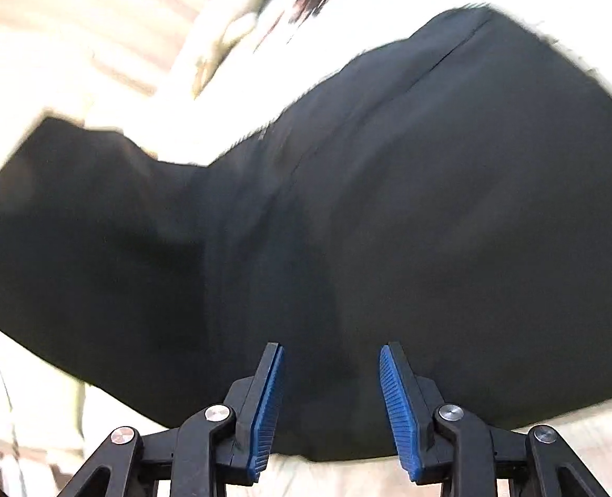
Q1. farther from camera: pixel (334, 397) or pixel (559, 436)?
A1. pixel (334, 397)

Q2. I need the depth offset of pixel (406, 250) relative to pixel (583, 282), please. Report lengths in m. Just the number.
A2. 0.074

Q3. Can you tell me whether pixel (296, 372) or pixel (346, 48) is closer to the camera?
A3. pixel (296, 372)

Q4. Is it more than 0.8 metres from the camera to pixel (131, 87)? (yes/no)
A4. yes

